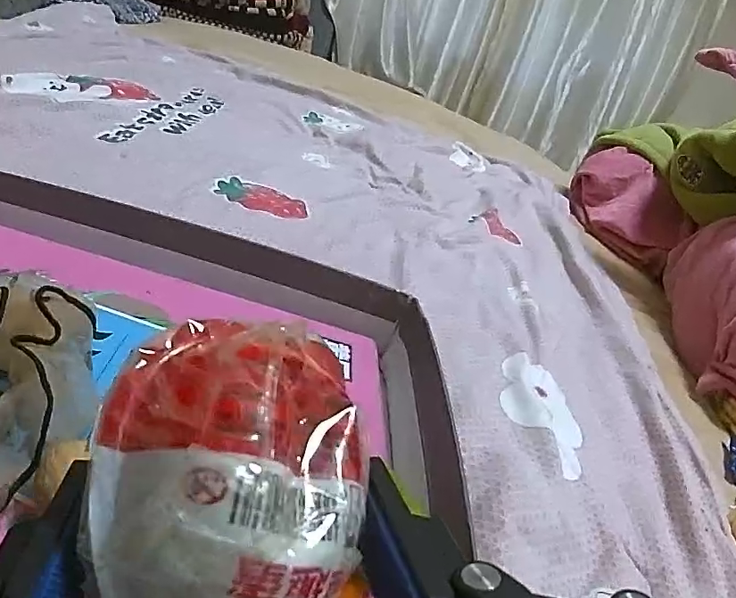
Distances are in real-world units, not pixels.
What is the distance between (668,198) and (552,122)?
2.076 m

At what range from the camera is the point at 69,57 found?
0.587 metres

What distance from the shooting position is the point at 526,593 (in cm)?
7.6

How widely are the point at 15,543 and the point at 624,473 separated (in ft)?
1.032

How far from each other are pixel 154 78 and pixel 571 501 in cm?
64.3

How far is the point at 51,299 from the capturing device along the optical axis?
0.487ft

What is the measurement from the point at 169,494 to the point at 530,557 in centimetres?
17.6

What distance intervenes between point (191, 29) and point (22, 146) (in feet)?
3.710

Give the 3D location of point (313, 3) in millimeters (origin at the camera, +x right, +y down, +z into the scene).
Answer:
(-174, -1331, 2210)

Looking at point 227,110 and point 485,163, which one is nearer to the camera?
point 227,110

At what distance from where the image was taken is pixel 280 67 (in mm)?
1062

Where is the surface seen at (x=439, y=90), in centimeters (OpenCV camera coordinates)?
(39.7, -103.4, 260.8)

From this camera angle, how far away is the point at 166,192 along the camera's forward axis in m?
0.370

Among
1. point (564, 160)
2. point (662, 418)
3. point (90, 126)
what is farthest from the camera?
point (564, 160)

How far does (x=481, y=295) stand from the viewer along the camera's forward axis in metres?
0.422

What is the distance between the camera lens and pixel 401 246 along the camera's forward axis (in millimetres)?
448

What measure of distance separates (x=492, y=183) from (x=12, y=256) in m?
0.639

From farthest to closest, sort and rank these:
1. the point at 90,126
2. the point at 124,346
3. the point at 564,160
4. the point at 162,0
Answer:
1. the point at 564,160
2. the point at 162,0
3. the point at 90,126
4. the point at 124,346

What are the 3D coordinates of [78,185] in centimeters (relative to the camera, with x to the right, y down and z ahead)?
(-19.4, -8.1, 33.3)

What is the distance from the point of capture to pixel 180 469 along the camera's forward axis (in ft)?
0.255

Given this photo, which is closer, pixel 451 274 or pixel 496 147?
pixel 451 274

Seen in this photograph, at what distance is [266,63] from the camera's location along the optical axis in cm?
105.0

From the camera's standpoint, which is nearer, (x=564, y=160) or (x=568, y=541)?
(x=568, y=541)
